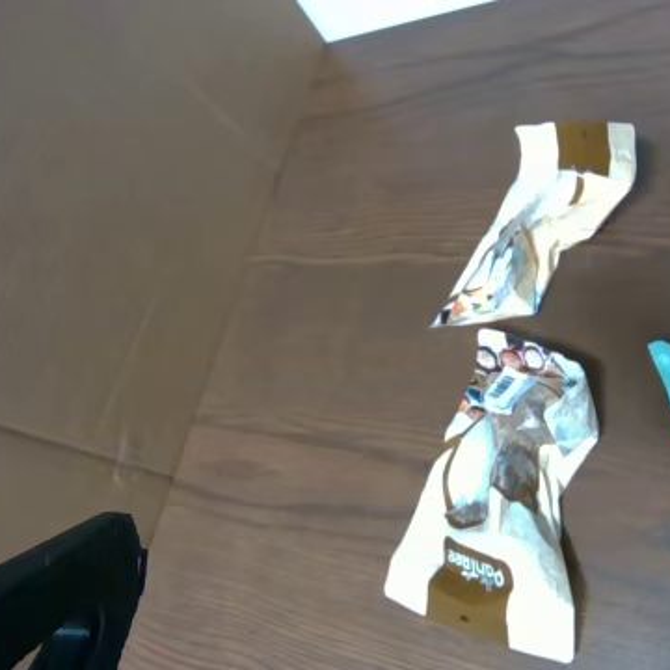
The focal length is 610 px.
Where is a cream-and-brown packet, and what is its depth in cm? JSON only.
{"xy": [479, 568], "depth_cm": 42.1}
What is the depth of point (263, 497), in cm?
56.6
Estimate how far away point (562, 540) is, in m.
0.432
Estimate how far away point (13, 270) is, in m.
0.489
